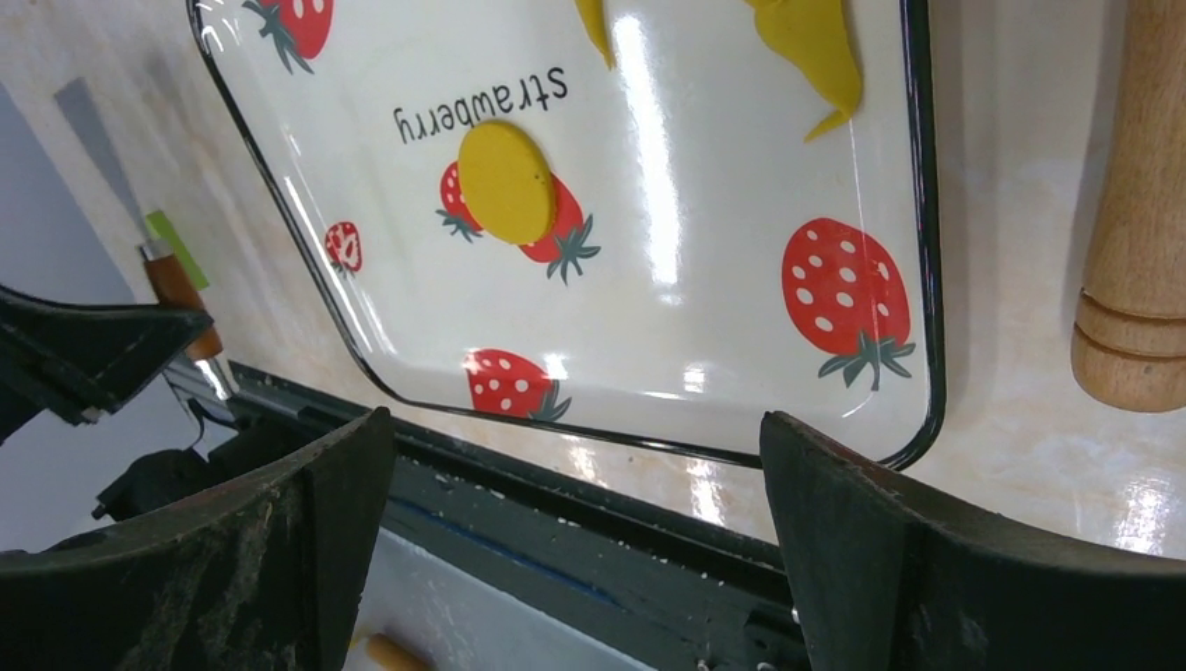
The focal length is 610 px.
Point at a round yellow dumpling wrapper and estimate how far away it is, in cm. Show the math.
Pixel: (504, 174)
Edges: (489, 122), (523, 243)
Size in pixels = √((523 − 489)² + (243 − 122)²) = 126 px
Real size ≈ 5.4 cm
Distance from the camera = focal length × real size ÷ size in pixels = 610 × 5.4 ÷ 126 = 26.1 cm
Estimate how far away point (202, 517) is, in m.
0.082
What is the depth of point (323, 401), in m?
0.532
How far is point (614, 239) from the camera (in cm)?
25.1
